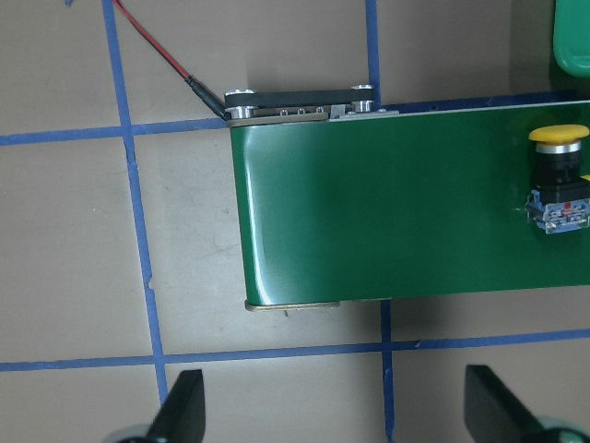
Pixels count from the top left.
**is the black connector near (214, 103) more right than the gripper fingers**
no

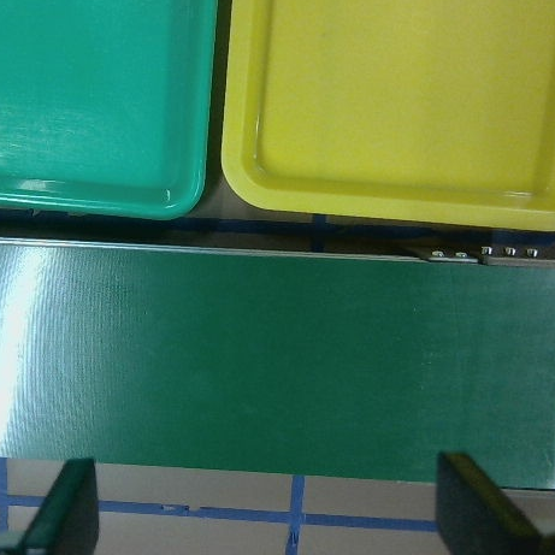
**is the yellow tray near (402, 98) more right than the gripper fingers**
yes

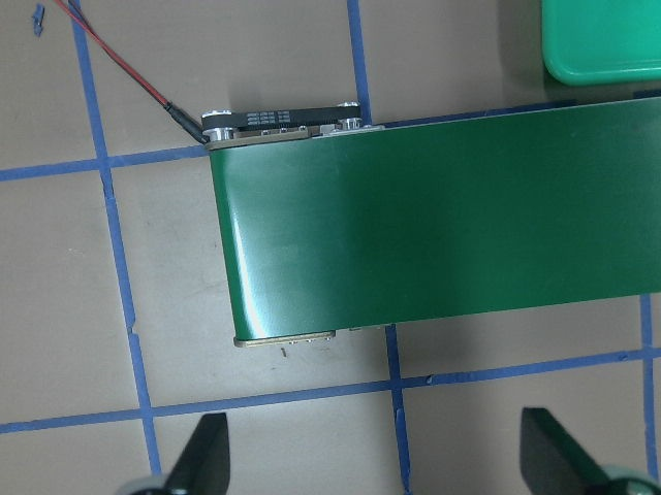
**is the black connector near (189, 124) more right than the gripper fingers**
no

